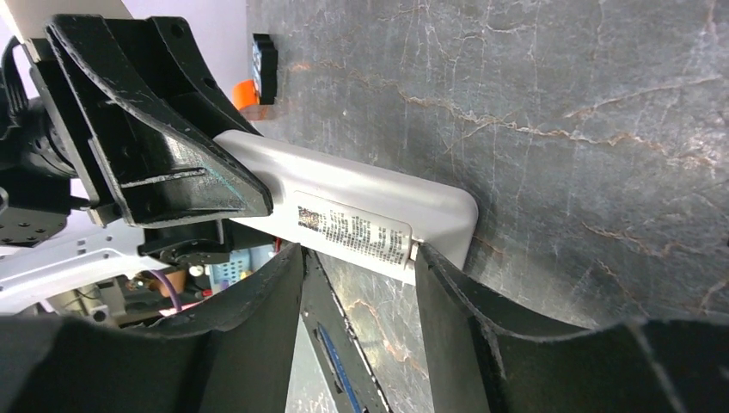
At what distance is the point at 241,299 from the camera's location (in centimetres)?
8.8

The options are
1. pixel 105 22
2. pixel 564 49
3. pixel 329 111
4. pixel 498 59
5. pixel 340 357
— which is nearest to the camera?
pixel 564 49

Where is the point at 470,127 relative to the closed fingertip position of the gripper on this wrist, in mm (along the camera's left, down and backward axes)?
(-45, -49, 0)

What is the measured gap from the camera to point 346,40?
24.3cm

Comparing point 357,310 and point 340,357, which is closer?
point 357,310

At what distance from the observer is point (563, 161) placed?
115 mm

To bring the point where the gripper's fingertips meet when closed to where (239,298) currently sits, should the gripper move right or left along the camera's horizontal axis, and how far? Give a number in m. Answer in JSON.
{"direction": "left", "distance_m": 0.028}

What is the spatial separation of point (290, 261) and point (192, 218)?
84mm

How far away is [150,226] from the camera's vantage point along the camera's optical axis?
0.612 feet

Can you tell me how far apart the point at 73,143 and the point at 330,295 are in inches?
9.14

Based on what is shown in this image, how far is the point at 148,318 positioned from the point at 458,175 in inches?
42.33

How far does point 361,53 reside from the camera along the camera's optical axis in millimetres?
225

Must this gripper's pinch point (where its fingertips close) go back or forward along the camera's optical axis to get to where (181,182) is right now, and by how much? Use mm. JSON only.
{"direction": "forward", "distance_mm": 32}

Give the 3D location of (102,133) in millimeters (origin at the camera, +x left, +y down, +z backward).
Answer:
(123, -35, -174)

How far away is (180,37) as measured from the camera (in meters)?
0.200

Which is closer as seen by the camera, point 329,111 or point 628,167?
point 628,167

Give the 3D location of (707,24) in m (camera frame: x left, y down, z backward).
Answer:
(-0.075, -0.040, -0.080)

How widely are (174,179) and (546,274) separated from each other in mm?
170

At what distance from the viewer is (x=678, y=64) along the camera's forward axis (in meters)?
0.085

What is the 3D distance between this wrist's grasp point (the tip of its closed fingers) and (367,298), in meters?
0.132

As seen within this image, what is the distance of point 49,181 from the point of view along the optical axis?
0.854 ft

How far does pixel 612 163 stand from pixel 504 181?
1.57 inches

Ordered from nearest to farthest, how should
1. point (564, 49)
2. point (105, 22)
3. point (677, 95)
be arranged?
point (677, 95) < point (564, 49) < point (105, 22)

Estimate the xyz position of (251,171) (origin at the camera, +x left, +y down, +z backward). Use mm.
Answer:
(51, -17, -171)

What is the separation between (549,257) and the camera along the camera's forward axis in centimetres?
12.5

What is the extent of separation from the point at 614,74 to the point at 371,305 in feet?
0.679

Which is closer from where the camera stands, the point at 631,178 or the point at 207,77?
the point at 631,178
